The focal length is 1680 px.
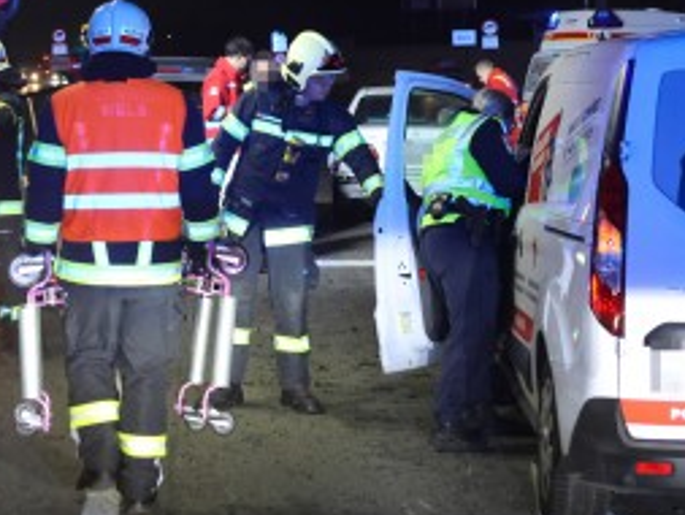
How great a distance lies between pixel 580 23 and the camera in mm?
13469

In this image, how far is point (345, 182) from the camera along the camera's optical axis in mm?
17741

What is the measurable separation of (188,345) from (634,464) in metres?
5.24

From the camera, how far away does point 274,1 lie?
254 ft

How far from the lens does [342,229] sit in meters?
17.3

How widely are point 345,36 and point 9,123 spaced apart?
58068mm

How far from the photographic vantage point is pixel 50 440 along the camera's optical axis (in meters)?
7.57

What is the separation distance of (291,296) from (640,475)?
9.92ft

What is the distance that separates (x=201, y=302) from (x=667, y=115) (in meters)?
2.27

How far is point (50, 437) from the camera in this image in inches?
300

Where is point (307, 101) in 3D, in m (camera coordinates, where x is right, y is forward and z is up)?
(-0.17, 8.13, 0.76)

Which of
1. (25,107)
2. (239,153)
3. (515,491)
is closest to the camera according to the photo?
(515,491)

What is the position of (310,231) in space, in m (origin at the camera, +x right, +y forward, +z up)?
(-0.16, 8.39, 0.13)

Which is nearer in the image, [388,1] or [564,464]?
[564,464]

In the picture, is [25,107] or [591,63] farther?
[25,107]

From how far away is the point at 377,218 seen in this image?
26.3 ft

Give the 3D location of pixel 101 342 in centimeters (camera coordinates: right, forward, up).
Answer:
(-90, 622, -32)

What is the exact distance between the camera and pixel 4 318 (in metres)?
9.78

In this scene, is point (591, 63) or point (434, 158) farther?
point (434, 158)

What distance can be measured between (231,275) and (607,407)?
2112mm

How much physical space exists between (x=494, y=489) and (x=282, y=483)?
0.85 m

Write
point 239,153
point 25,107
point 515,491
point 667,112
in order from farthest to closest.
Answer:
point 25,107
point 239,153
point 515,491
point 667,112

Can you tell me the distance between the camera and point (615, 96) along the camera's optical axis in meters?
5.59
